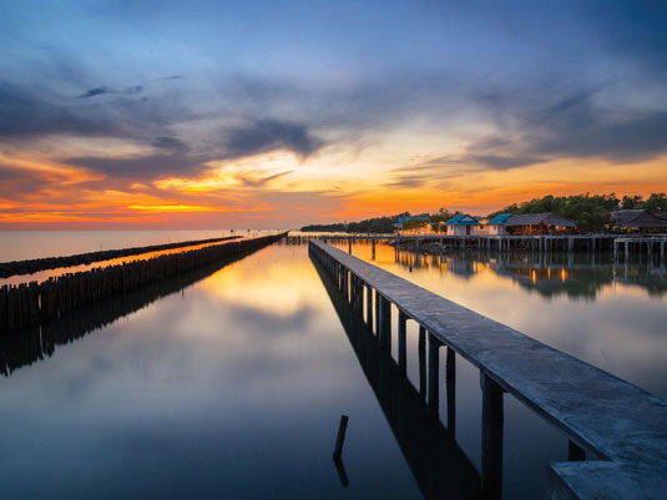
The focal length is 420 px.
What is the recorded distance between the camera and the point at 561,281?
29.1 meters

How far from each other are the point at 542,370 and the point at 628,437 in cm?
178

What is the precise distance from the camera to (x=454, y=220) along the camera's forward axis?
73469 millimetres

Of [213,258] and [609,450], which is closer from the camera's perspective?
[609,450]

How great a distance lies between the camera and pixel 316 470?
6609mm

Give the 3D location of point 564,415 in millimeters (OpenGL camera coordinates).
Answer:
(2285, -1644, -4114)

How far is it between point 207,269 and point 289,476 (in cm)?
3376

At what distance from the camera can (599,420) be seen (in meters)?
4.05

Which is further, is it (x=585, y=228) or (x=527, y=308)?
(x=585, y=228)

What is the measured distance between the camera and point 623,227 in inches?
2860

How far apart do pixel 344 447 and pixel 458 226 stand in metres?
70.0

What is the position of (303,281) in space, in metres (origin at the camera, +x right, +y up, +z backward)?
(-2.25, -2.36, -31.38)

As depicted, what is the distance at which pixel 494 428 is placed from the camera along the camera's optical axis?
5.41 metres

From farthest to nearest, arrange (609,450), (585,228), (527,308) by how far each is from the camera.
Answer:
(585,228) > (527,308) > (609,450)

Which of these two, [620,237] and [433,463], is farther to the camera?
[620,237]

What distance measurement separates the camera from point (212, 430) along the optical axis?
8.01m

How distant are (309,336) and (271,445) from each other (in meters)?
8.25

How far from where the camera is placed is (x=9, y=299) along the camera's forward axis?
13.3 meters

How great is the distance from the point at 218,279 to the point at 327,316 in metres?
15.3

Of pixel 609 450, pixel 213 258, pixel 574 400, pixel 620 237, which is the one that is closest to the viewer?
pixel 609 450

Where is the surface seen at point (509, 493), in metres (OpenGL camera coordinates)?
(2.51, -3.48, -5.94)

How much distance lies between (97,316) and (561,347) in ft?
58.8

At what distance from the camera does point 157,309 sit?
1988cm
